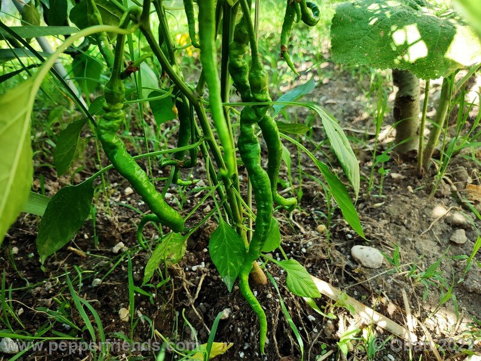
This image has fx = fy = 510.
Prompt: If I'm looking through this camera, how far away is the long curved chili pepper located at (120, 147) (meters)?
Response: About 0.399 meters

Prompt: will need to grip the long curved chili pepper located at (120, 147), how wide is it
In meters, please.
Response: About 0.017 meters

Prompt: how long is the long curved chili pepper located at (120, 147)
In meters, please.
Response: About 0.169 meters

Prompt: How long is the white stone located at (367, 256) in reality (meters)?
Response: About 0.039 meters

